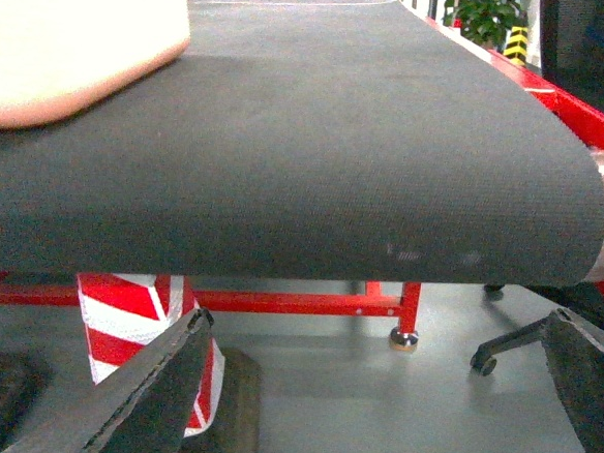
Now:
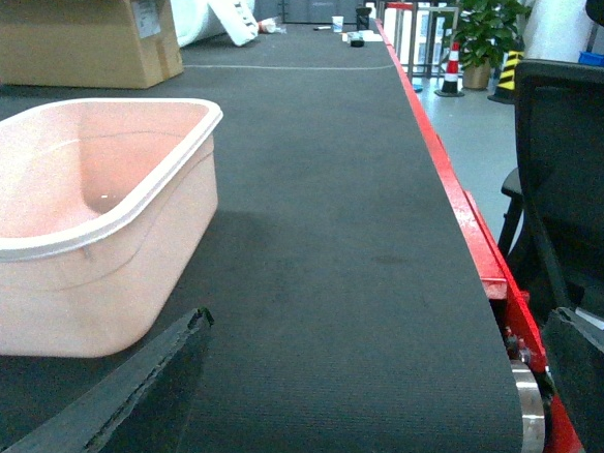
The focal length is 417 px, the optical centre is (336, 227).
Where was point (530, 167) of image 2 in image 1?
[556, 57]
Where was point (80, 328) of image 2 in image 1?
out of view
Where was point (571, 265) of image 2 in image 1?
hidden
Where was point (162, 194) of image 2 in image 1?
out of view
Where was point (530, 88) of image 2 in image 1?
out of view
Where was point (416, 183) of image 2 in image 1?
[429, 46]
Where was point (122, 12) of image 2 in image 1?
out of view
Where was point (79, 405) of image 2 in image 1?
on the gripper
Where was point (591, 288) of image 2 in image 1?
out of view
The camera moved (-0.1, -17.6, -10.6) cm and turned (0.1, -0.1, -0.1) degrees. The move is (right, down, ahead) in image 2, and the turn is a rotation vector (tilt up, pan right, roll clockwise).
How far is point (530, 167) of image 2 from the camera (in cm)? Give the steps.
Same point in image 1: (556, 57)
Lens distortion: small
With the camera's turn undone = (556, 57) rotated by (-0.1, 0.1, 0.1) degrees = (557, 58)
Disparity in y = 58 − 167 = -109 px
Pixels from centre = 58 − 227 = -169 px
Depth = (focal length × move down − pixels from centre × move ahead) ÷ disparity = (417 × (-17.6) − (-169) × (-10.6)) ÷ (-109) = (-7339.2 − 1791.4) ÷ (-109) = -9130.6 ÷ (-109) = 83.8 cm
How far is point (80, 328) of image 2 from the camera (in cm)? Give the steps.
Same point in image 1: out of view, so can't triangulate
Estimated depth ≈ 31.8 cm
